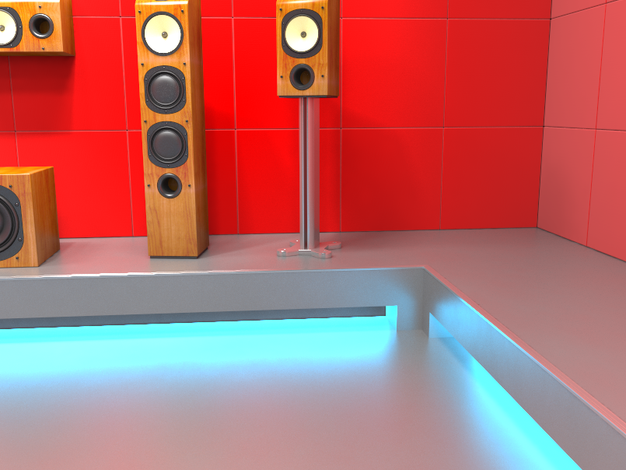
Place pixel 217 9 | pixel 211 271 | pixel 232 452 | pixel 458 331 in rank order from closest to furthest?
1. pixel 232 452
2. pixel 458 331
3. pixel 211 271
4. pixel 217 9

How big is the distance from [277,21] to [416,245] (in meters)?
1.12

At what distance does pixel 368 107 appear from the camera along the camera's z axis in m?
3.29

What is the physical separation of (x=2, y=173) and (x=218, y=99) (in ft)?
3.41

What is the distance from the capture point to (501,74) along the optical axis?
10.9 ft

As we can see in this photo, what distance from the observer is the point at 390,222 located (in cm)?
341

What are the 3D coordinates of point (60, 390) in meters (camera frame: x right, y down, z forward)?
(-0.78, 0.48, 2.10)

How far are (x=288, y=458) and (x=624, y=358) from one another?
0.85 meters

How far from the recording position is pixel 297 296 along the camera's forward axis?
260 centimetres

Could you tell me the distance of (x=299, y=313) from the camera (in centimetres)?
282

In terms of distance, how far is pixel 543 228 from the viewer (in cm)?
343

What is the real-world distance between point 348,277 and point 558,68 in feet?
4.95

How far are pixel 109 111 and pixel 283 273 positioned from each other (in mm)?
1236

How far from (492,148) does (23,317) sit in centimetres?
225

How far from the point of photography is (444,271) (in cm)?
255

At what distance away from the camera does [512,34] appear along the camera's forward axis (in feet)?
10.9

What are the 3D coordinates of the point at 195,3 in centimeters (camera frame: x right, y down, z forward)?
(-46, -91, 273)

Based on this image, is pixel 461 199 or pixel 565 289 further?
pixel 461 199

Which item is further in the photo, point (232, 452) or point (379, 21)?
point (379, 21)

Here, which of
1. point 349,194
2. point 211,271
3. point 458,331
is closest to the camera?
point 458,331

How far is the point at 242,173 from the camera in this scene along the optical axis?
3.28 m

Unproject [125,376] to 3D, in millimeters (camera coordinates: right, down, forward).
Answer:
(-607, 457, 2209)

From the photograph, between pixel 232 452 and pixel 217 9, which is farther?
pixel 217 9
